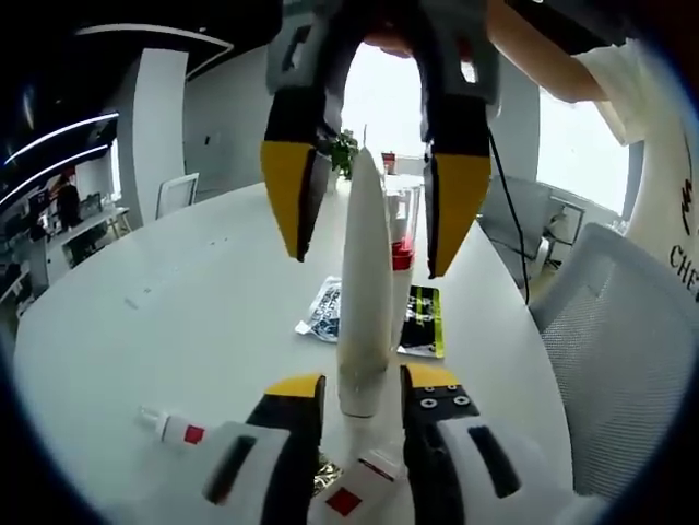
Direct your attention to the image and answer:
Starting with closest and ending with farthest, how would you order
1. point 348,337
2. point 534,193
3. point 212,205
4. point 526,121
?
point 348,337 → point 212,205 → point 534,193 → point 526,121

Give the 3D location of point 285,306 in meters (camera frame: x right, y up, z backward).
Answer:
(-0.086, -0.057, -0.276)

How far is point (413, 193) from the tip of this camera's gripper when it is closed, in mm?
97

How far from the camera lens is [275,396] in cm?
7.5

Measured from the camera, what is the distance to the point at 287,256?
402mm

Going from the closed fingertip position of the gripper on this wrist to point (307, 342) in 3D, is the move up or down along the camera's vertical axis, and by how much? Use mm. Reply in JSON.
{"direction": "down", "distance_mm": 34}

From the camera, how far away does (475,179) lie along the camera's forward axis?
6.7 cm

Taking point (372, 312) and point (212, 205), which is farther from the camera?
point (212, 205)

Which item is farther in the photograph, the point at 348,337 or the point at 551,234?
the point at 551,234

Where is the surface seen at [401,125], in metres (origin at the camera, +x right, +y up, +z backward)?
(0.491, 1.410, -2.056)

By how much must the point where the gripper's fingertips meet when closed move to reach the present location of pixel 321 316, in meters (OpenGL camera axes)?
(-0.035, -0.014, -0.136)

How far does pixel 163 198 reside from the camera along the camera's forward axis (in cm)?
74.8

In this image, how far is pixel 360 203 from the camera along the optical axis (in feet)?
0.250

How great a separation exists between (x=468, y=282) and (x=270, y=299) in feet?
0.964

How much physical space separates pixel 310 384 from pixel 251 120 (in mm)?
3100

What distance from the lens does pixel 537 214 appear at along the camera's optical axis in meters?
1.156

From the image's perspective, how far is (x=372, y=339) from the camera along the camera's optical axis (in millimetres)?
94

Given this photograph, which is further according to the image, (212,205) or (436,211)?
(212,205)

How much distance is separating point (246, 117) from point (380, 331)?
3162 mm

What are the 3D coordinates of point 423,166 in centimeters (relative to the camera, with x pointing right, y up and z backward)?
(71.9, 98.1, -217.6)

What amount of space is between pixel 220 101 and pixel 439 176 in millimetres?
3576

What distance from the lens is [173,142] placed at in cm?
181.4

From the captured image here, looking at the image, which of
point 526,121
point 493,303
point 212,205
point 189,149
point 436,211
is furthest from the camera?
point 189,149

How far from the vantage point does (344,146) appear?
0.861 meters

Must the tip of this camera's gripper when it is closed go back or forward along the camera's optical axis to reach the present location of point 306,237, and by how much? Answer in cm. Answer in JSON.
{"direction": "back", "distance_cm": 3.3}

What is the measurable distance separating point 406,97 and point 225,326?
252.2 cm

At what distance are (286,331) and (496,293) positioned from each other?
0.981 feet
